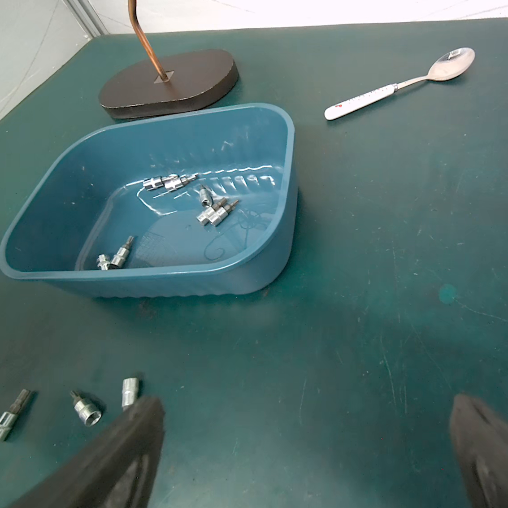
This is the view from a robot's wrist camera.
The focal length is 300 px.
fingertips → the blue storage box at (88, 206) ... 342 millimeters
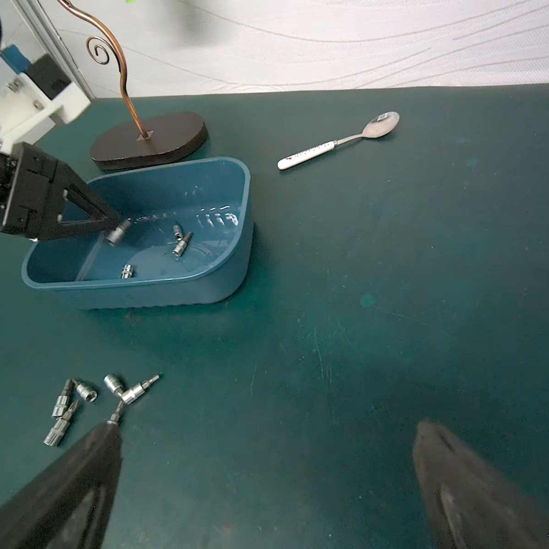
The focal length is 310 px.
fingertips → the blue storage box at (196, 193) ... 367 millimeters
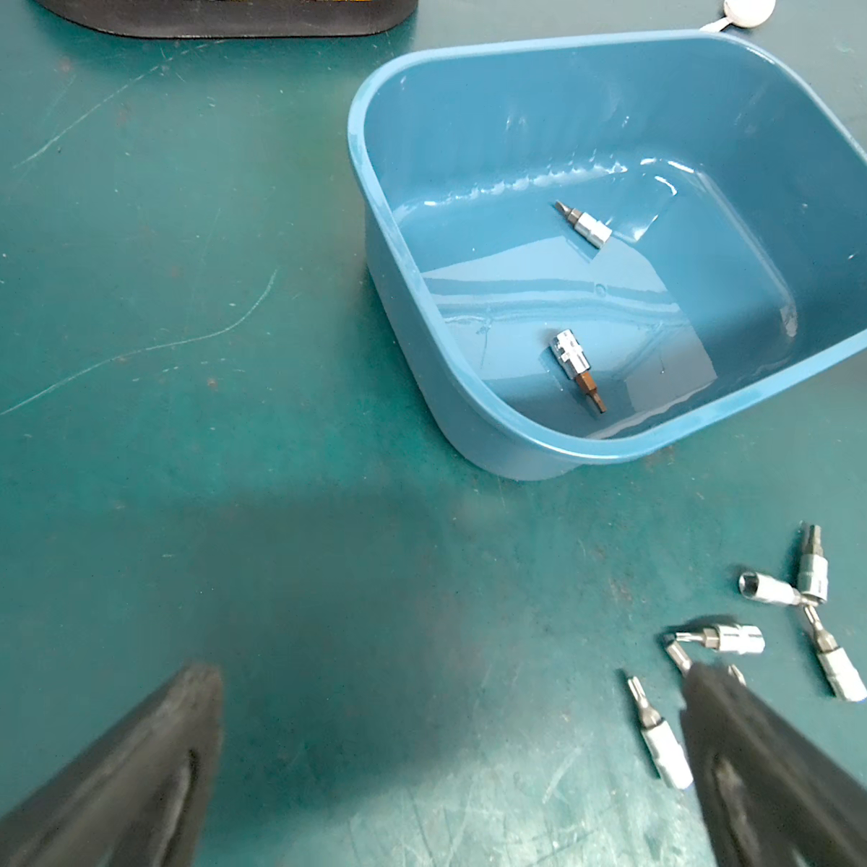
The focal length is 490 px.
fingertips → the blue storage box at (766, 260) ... 283 millimeters
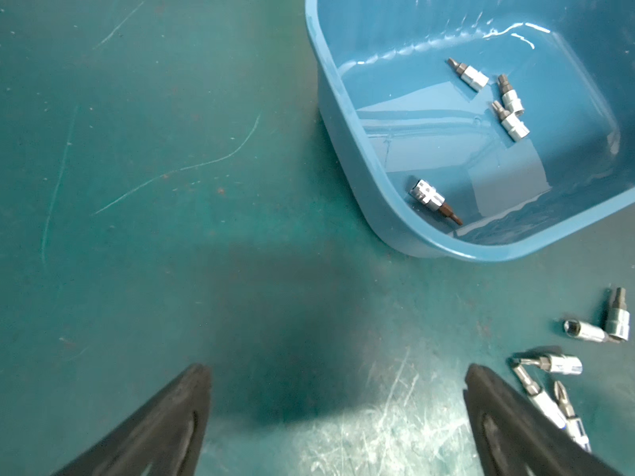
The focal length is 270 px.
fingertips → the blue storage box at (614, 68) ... 279 millimeters
